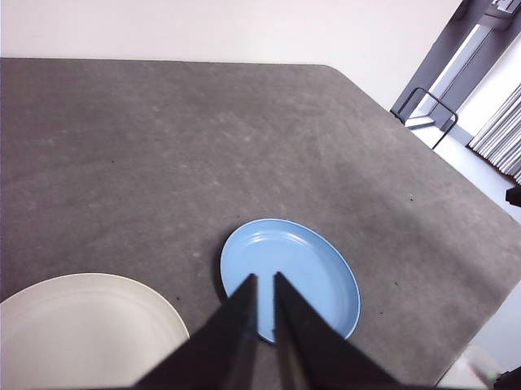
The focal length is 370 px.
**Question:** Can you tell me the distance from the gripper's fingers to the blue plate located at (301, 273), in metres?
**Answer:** Distance from the claw tips to the blue plate located at (301, 273) is estimated at 0.413 meters.

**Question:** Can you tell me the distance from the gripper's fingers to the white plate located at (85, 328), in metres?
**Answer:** Distance from the claw tips to the white plate located at (85, 328) is estimated at 0.333 meters.

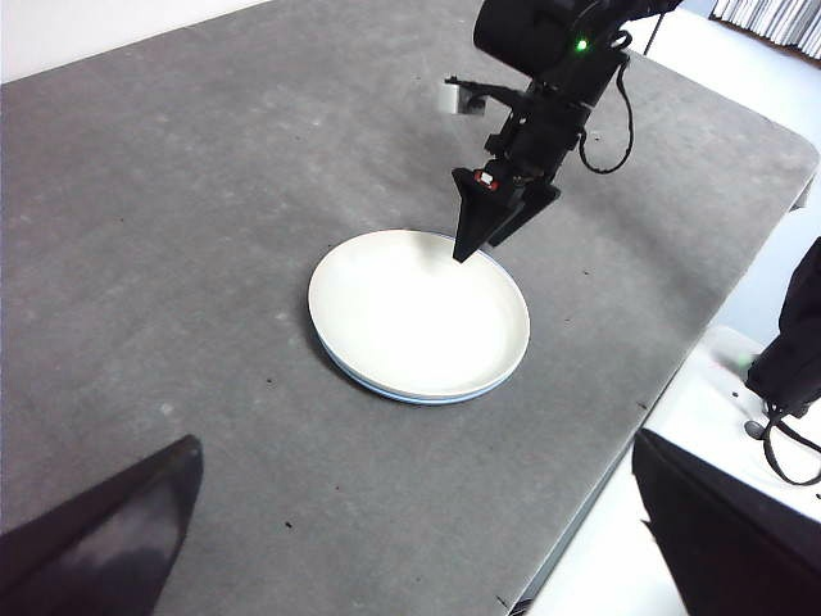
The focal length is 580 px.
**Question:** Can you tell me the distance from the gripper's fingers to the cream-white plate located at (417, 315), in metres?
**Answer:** Distance from the claw tips to the cream-white plate located at (417, 315) is estimated at 0.422 meters.

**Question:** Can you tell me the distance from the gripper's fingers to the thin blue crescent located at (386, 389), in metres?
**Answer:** Distance from the claw tips to the thin blue crescent located at (386, 389) is estimated at 0.366 meters.

